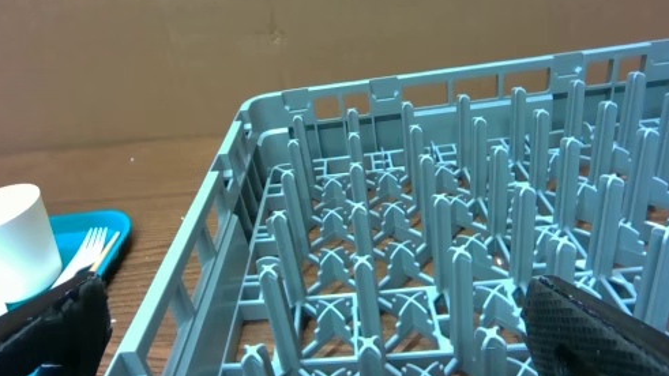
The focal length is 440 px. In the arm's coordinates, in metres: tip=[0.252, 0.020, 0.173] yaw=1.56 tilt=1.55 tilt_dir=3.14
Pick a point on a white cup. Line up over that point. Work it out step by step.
White cup: at (10, 245)
Spot straight below the gripper: below the image
Error right in the image ≈ -0.269 m
Error up in the image ≈ 0.206 m
Image right, in the arm's axes = (cos(yaw), sin(yaw)) = (cos(1.56), sin(1.56)) = (0.011, 1.000)
Image up, in the arm's axes = (-sin(yaw), cos(yaw)) = (-1.000, 0.011)
Move = error right × image right + error up × image up = -0.269 × (0.011, 1.000) + 0.206 × (-1.000, 0.011) = (-0.209, -0.267) m
New position = tip + move = (0.252, 0.020) + (-0.209, -0.267) = (0.043, -0.247) m
Length of the move = √((-0.209)² + (-0.267)²) = 0.339 m
Lined up before moving (within 0.02 m)? 0.339 ≥ 0.02, so no
